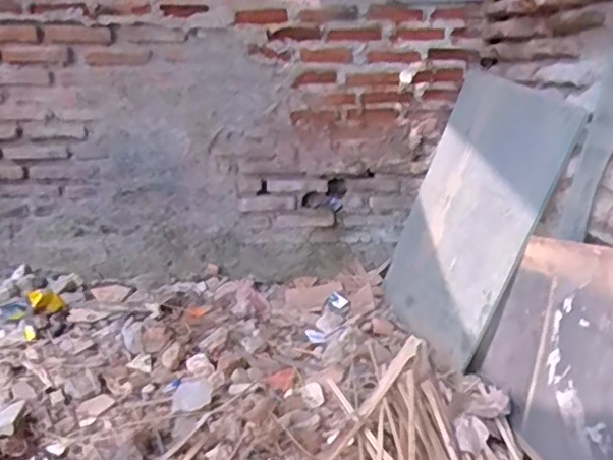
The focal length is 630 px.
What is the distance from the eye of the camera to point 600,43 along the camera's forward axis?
1464 mm

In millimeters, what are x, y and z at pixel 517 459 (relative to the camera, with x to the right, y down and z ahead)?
(412, 448, 1239)

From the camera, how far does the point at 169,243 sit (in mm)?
2190

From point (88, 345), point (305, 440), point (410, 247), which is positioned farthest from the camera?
point (410, 247)

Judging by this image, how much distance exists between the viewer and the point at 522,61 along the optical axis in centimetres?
182.5

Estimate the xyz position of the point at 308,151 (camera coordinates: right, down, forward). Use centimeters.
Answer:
(0.5, -26.6, 214.0)

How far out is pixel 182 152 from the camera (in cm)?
212.4

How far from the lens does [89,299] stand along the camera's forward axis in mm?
2023

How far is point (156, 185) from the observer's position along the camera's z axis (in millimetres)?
2151

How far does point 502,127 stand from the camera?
173.3cm

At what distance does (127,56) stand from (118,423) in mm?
1271

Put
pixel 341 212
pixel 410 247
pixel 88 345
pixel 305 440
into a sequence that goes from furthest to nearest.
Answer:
pixel 341 212 → pixel 410 247 → pixel 88 345 → pixel 305 440

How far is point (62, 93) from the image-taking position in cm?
210.3

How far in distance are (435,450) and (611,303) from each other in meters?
0.45

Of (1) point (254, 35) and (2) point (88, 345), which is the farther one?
(1) point (254, 35)

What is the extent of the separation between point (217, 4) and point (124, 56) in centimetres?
37.0

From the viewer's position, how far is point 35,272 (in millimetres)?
2115

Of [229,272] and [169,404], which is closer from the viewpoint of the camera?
[169,404]

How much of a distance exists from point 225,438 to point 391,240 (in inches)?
40.00

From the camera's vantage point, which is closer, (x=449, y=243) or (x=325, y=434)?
(x=325, y=434)

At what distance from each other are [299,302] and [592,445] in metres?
1.16

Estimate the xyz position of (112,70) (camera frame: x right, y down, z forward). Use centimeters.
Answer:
(-63.2, -51.9, 206.9)

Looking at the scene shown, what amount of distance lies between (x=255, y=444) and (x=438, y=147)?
115.1 cm
